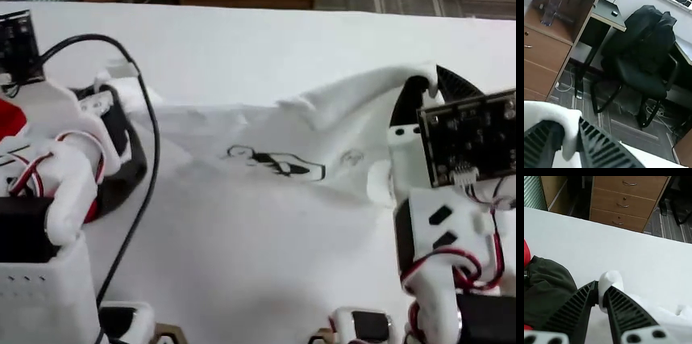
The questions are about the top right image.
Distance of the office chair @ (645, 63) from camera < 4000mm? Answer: yes
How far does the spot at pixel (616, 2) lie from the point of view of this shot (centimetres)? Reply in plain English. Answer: From the lens, the spot at pixel (616, 2) is about 205.5cm away.
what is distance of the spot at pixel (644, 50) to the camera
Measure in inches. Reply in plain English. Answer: From the lens, the spot at pixel (644, 50) is about 79.4in away.
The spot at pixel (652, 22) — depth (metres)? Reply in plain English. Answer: The z-distance from the camera to the spot at pixel (652, 22) is 1.965m.
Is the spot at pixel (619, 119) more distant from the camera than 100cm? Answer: yes
